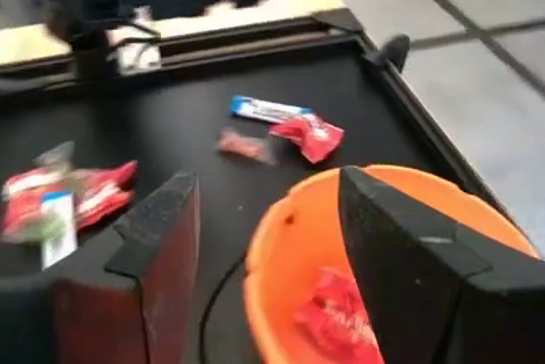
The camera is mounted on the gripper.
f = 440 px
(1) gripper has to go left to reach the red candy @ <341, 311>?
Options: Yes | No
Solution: No
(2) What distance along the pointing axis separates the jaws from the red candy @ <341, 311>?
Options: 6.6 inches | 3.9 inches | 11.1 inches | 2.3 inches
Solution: 6.6 inches
